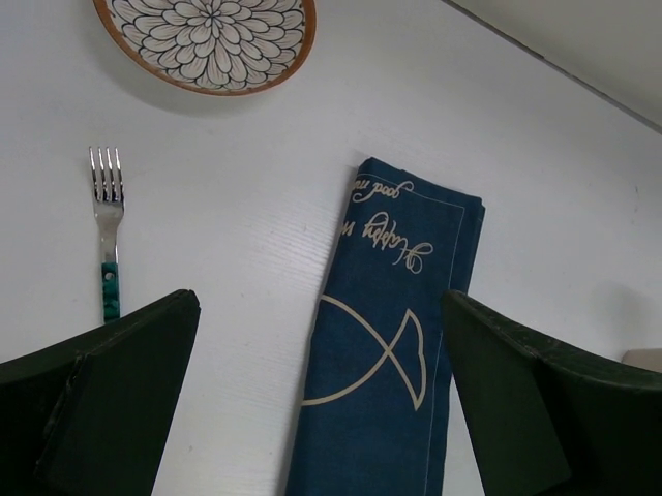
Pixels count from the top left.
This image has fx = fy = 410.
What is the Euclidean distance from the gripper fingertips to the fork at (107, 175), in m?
0.30 m.
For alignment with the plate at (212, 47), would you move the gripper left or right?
Left.
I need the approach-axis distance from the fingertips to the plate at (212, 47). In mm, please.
330 mm.
